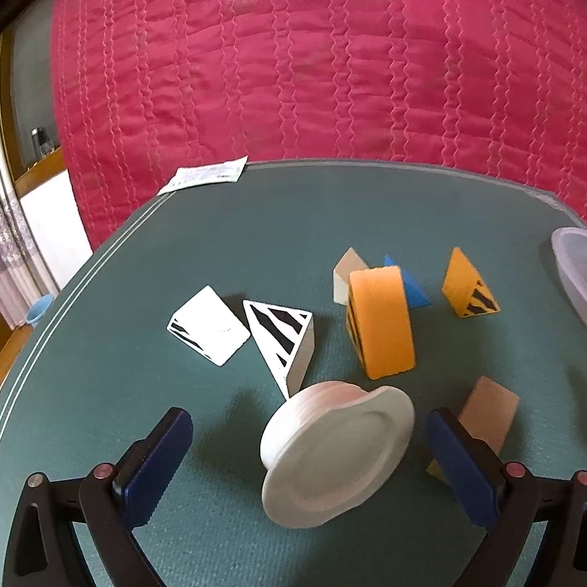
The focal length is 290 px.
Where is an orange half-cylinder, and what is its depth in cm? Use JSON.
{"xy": [383, 323], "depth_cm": 15.0}
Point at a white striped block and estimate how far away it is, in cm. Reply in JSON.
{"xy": [209, 325], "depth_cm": 16.2}
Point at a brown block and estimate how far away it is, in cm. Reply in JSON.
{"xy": [487, 413], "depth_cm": 11.9}
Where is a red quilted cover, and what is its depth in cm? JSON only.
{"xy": [355, 82], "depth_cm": 35.2}
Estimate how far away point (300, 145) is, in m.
0.444
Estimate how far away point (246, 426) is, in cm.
13.7
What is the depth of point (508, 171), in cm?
40.0
